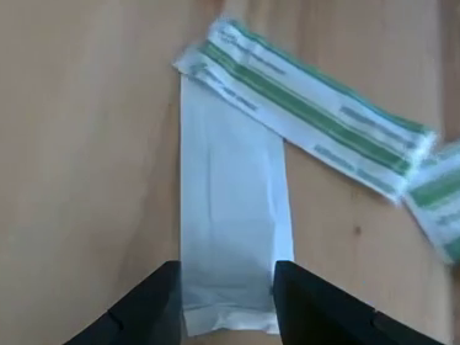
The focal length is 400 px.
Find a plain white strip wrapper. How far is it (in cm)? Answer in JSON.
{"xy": [235, 221], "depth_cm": 12.2}
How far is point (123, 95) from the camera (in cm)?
13.3
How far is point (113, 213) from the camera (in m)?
0.118
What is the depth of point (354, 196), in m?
0.131
